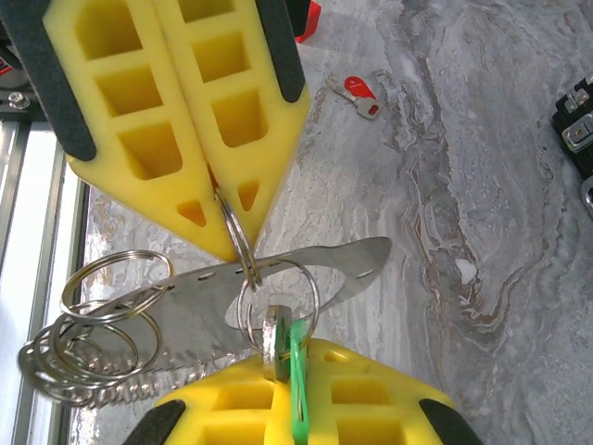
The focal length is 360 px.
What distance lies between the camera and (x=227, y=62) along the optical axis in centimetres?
7.6

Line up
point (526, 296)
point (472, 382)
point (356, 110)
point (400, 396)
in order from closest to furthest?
point (400, 396)
point (472, 382)
point (526, 296)
point (356, 110)

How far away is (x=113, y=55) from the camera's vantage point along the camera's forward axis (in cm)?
7.5

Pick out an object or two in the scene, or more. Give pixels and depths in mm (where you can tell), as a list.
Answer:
- keyring (316, 295)
- worktop (482, 185): 341 mm
- green-headed key (296, 400): 61 mm
- red-headed key (360, 90): 362 mm

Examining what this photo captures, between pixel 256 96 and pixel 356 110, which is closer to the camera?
pixel 256 96

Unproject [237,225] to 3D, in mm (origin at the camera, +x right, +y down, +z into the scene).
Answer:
(-13, 1, 78)

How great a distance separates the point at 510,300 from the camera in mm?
295

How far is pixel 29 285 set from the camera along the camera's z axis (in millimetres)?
237

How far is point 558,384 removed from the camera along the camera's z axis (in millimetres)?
272

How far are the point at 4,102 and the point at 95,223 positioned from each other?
0.413 ft

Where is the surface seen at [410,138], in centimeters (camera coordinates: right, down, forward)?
(10.9, -8.2, 35.0)

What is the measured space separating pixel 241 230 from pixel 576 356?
1.077ft

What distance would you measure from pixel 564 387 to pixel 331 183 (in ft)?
0.784

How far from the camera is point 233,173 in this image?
77 millimetres

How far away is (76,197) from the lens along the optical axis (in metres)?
0.268

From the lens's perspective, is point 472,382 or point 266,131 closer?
point 266,131

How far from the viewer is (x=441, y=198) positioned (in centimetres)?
32.6

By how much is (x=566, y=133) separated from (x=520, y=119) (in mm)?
47
